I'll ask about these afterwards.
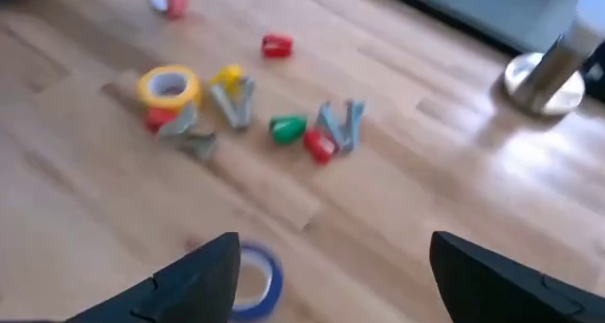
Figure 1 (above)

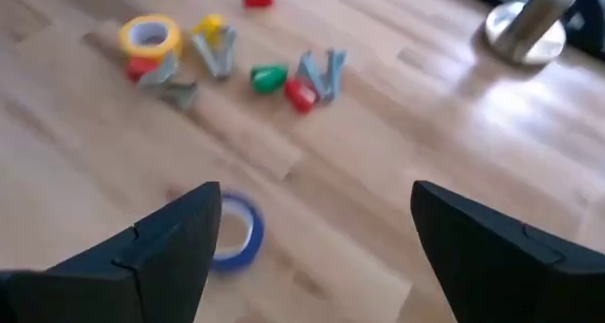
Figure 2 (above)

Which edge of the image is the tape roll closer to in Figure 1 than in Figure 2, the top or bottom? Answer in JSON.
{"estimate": "bottom"}
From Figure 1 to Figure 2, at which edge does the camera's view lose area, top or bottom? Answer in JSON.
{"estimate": "top"}
